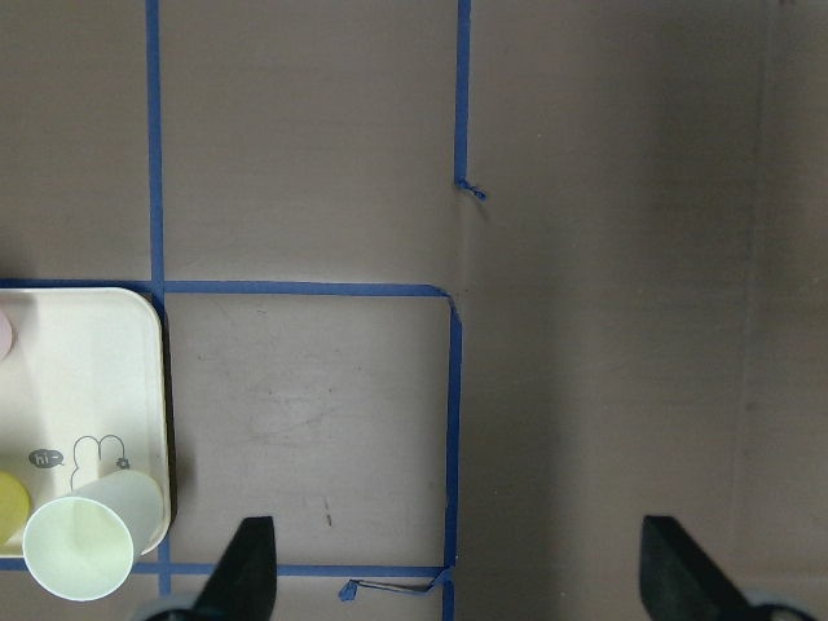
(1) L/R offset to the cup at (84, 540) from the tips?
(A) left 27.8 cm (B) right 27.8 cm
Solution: A
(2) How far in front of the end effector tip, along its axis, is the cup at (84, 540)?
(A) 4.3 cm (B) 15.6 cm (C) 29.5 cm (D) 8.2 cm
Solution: C
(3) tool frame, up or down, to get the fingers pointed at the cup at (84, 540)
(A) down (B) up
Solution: A
